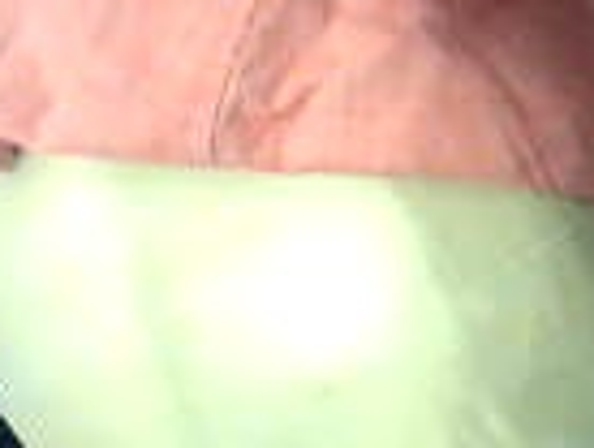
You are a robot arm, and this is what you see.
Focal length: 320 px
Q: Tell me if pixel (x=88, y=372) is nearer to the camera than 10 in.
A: Yep
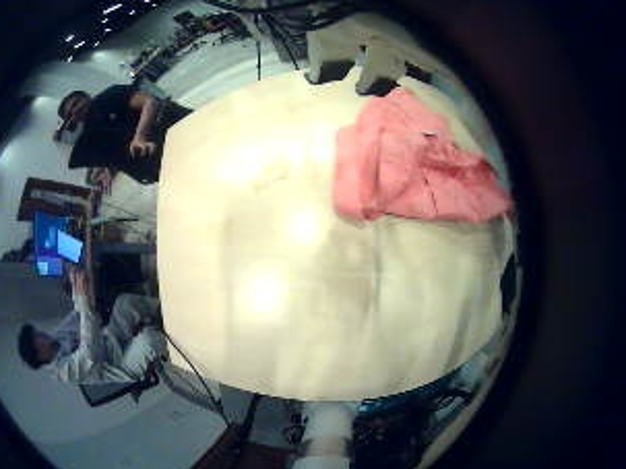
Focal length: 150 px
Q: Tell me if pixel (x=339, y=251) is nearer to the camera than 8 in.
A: Nope
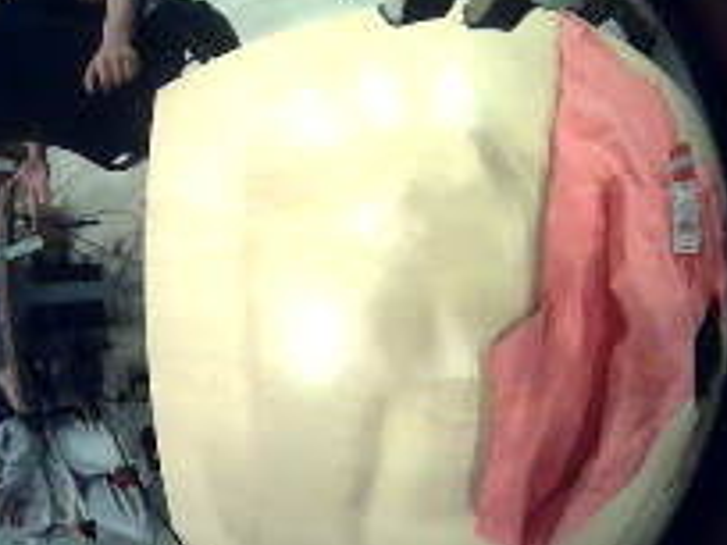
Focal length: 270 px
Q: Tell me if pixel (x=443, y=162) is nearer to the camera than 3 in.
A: Nope
